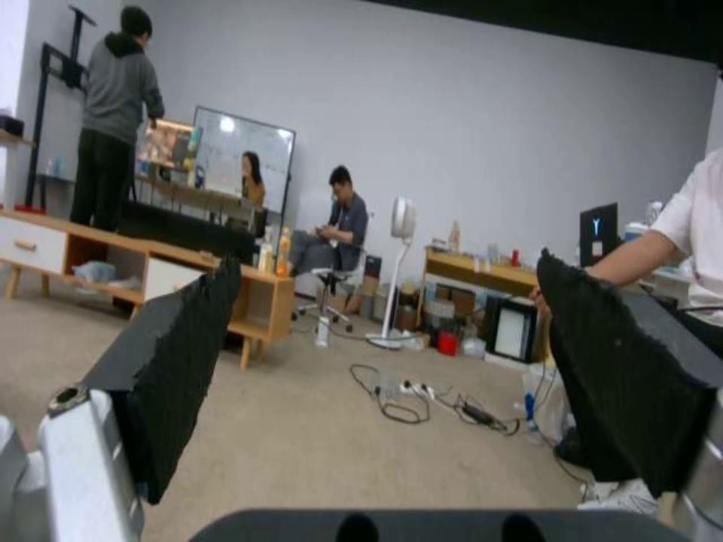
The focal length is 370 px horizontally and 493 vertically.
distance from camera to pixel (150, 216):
2.2 m
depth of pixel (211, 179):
3.0 m
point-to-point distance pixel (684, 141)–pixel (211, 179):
5.1 m
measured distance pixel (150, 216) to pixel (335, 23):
3.3 m
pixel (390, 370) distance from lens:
2.5 m
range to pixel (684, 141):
4.2 m
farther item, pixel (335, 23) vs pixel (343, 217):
pixel (335, 23)
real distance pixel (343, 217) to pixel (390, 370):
1.2 m
